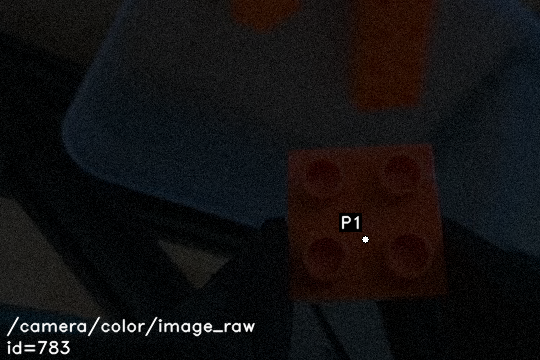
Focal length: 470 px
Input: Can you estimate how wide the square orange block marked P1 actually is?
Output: The estimated width of the square orange block marked P1 is 3.1 centimeters.
